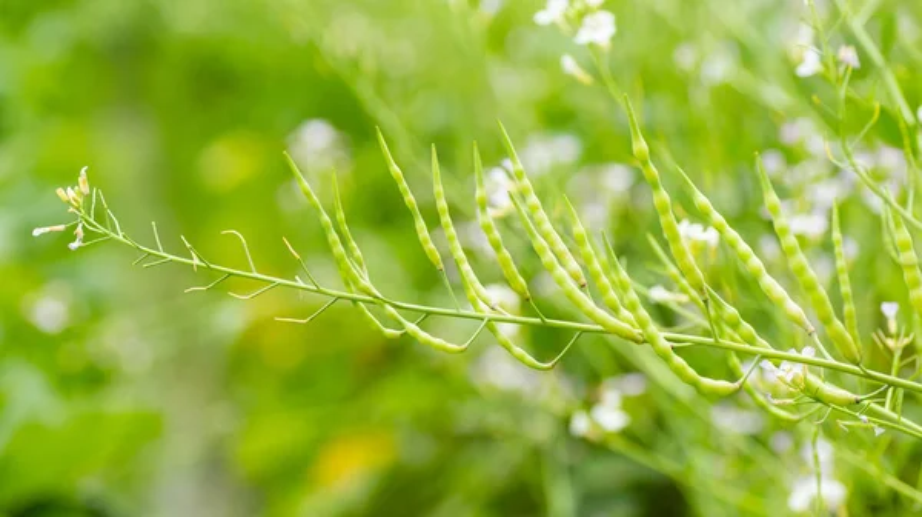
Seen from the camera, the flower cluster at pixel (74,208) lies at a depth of 15.2 inches.
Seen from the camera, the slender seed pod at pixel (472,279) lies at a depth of 15.0 inches.
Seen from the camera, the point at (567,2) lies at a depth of 19.0 inches.
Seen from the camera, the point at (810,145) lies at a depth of 22.2 inches.
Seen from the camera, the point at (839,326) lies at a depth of 14.4 inches.
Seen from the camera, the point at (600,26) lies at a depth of 19.2 inches.
